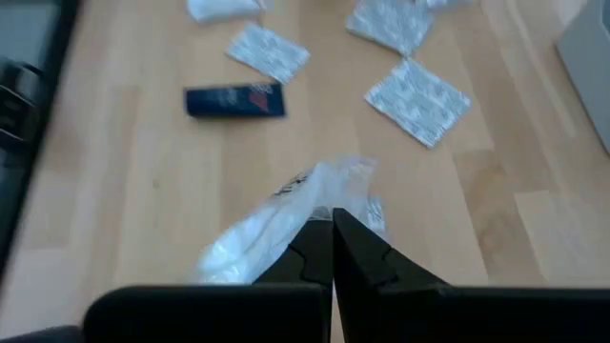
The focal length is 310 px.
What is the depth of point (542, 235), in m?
0.282
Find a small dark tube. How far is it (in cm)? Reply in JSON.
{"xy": [249, 100], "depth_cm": 32.6}
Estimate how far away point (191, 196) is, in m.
0.299
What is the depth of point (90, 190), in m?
0.302
